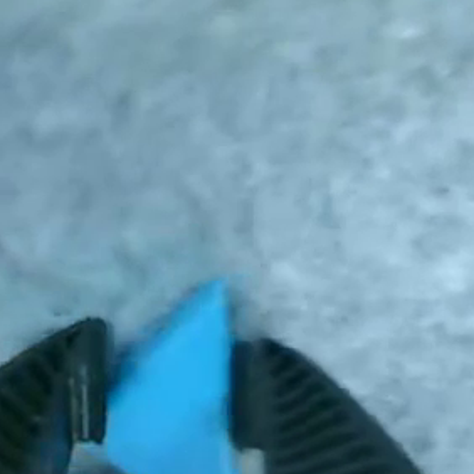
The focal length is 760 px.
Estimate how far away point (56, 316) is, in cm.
11.8
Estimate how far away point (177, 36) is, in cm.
10.4
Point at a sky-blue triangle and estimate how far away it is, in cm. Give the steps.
Pixel: (177, 410)
Opposite edges: (106, 422), (229, 414)
Apparent size = √((229 − 106)² + (422 − 414)²) = 123 px
Physical size ≈ 1.8 cm
Distance = focal length × physical size ÷ apparent size = 760 × 1.8 ÷ 123 = 11.1 cm
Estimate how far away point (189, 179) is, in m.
0.11
